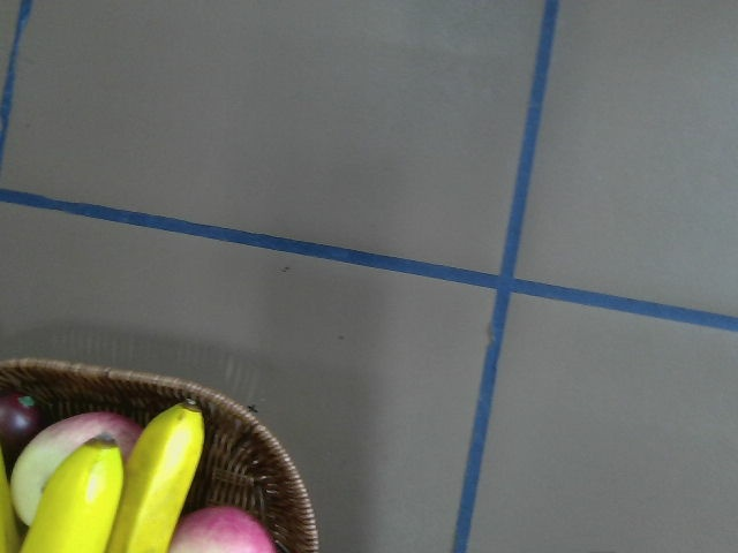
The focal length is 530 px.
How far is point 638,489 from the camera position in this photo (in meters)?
0.373

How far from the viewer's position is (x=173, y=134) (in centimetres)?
40.6

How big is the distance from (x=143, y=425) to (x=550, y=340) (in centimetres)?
30.3

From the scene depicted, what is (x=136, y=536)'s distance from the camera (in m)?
0.301

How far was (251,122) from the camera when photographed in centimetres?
40.2

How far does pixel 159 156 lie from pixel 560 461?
0.371 m

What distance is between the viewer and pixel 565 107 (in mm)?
385

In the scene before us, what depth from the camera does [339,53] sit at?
0.398m

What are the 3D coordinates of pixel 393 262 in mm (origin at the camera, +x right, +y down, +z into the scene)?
(17, -9, 390)

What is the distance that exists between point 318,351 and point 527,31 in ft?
0.917

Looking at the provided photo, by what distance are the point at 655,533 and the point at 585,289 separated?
177mm

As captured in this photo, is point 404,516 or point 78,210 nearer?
point 404,516

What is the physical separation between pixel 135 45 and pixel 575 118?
13.25 inches

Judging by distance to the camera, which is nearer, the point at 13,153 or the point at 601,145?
the point at 601,145

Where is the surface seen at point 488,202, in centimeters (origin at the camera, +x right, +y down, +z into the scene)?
(8.5, -5.3, 38.7)

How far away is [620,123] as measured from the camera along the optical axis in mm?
382

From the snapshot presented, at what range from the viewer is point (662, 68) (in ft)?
1.250

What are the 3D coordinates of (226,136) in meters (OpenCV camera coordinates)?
(-0.109, -0.105, 0.403)

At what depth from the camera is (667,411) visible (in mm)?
373

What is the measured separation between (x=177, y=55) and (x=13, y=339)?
25.2cm

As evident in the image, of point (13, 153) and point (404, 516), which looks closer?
point (404, 516)
